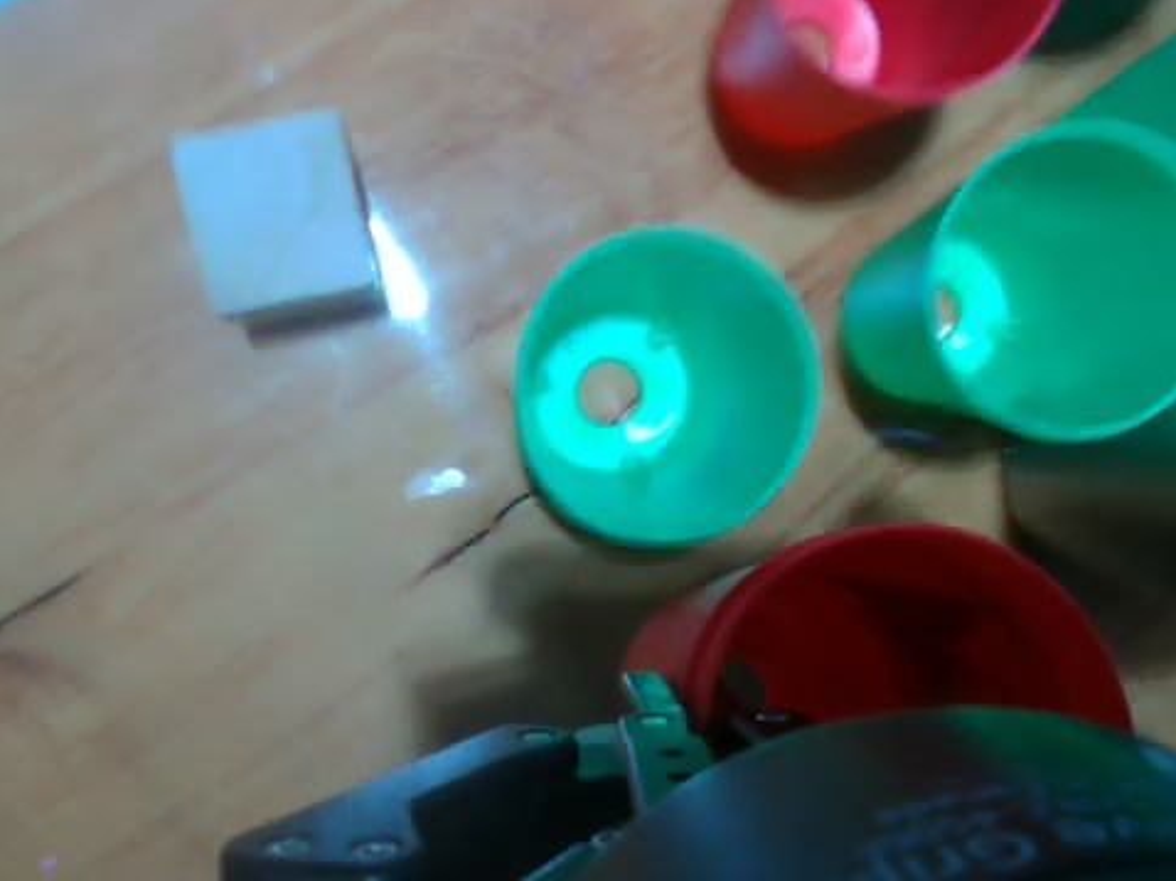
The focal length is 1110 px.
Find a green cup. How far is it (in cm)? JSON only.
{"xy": [1036, 313], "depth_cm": 35.5}
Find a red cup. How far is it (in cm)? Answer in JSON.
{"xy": [948, 43], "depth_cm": 32.5}
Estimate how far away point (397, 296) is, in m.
0.36
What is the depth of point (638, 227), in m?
0.36
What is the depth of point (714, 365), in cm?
35.2
